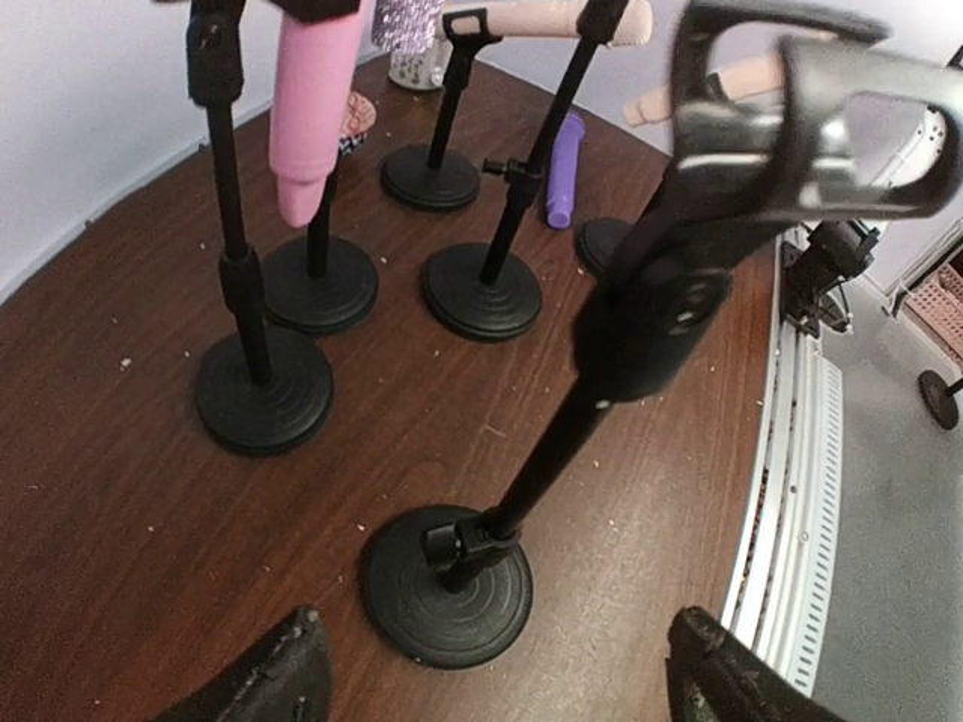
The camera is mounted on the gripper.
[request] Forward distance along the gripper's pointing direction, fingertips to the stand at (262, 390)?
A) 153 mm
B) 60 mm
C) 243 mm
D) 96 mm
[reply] C
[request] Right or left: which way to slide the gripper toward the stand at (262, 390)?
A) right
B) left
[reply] B
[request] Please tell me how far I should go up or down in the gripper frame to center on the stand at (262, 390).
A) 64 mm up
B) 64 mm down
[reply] B
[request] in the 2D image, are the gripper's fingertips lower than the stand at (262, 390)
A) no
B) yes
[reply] B
